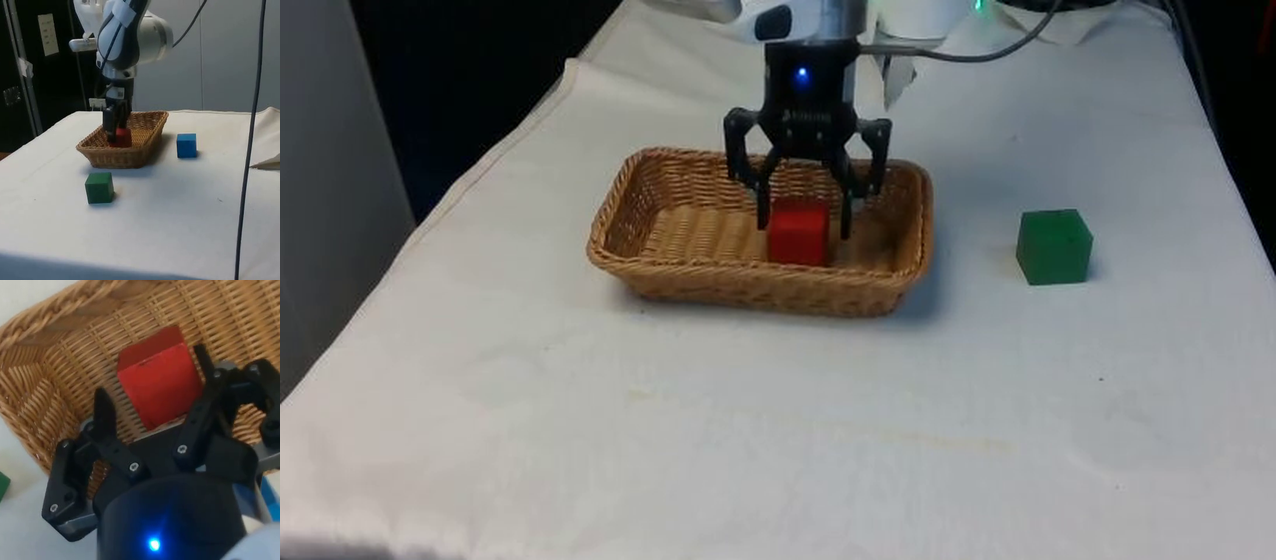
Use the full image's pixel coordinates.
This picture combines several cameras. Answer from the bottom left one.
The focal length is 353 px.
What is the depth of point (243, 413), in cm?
30.5
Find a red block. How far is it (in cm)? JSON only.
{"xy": [159, 376], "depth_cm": 23.8}
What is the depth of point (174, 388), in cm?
24.2
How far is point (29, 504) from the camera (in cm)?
40.1
